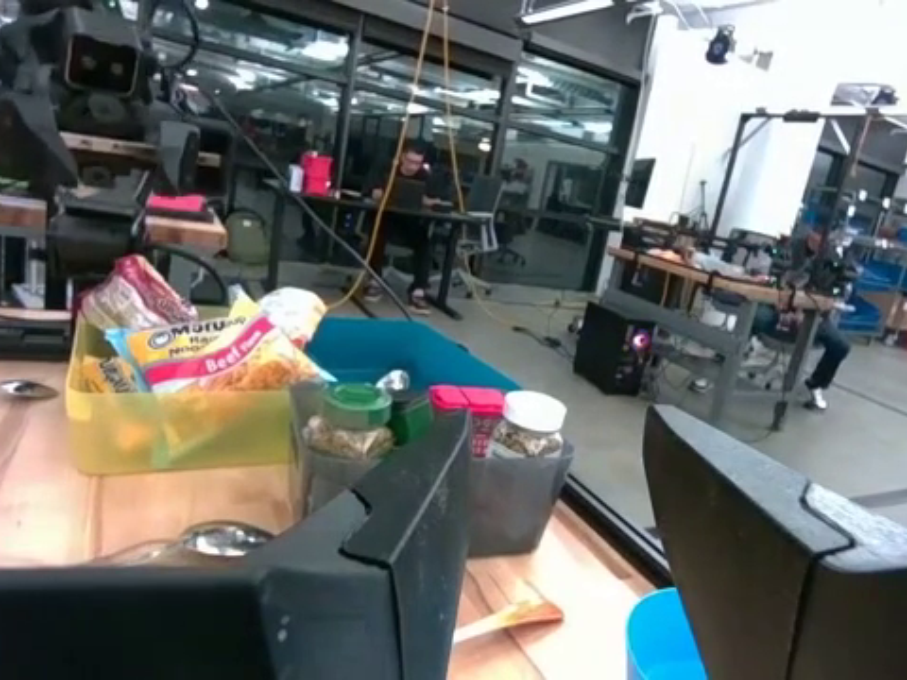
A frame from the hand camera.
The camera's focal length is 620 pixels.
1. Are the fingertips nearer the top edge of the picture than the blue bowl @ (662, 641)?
Yes.
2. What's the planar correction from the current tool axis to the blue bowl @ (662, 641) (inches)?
2.9 inches to the right, 9.0 inches down.
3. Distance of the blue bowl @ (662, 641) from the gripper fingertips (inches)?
11.5 inches.
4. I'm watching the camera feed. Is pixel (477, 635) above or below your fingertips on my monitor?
Below.
